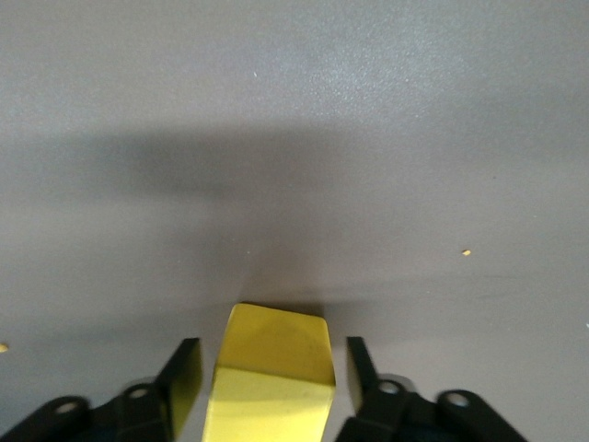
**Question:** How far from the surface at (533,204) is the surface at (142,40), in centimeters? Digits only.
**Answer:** 18.5

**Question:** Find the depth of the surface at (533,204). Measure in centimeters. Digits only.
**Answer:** 16.3

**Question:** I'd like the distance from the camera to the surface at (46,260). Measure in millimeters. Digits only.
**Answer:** 170

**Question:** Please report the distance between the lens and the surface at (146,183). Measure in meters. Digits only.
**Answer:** 0.159

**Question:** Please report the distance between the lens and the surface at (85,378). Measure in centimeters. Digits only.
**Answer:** 19.0

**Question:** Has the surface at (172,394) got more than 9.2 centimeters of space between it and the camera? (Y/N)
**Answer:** Y

